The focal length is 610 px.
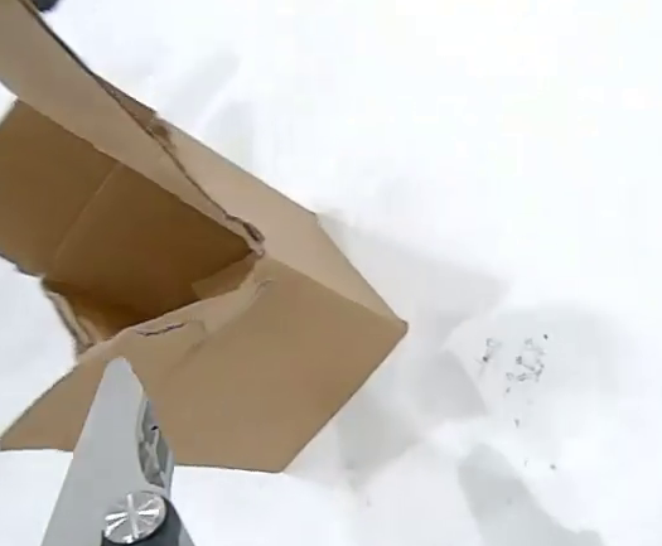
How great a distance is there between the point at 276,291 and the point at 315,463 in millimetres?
87

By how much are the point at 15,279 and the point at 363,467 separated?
0.305 meters

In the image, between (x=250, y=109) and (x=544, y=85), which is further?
(x=250, y=109)

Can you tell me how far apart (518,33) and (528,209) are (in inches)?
3.27

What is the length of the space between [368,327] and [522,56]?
129 millimetres

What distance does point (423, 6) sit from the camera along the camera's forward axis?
29.0 centimetres

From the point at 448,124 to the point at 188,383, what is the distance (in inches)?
5.74

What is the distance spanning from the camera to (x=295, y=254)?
0.205m

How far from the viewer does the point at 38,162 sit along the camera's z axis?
0.244 m

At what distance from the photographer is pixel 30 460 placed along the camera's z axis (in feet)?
1.177

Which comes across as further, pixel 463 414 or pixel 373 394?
pixel 373 394

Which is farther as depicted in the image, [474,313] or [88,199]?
[88,199]

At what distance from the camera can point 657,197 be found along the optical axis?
18.9 centimetres

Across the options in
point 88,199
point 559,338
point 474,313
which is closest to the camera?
point 559,338

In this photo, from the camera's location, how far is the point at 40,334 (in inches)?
15.57

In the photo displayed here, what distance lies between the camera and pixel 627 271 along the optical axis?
7.36 inches

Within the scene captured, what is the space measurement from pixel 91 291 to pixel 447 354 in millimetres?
146

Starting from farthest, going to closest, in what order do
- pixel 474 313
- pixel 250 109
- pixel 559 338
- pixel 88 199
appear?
pixel 250 109, pixel 88 199, pixel 474 313, pixel 559 338

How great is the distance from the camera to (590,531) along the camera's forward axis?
166mm

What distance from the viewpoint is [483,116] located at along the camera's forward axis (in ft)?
0.809

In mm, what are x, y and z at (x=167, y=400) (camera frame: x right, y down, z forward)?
(-51, 40, 194)

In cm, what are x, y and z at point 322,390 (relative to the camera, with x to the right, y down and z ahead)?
(-0.7, 4.5, 22.8)

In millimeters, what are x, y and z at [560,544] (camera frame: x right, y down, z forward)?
(66, 85, 171)
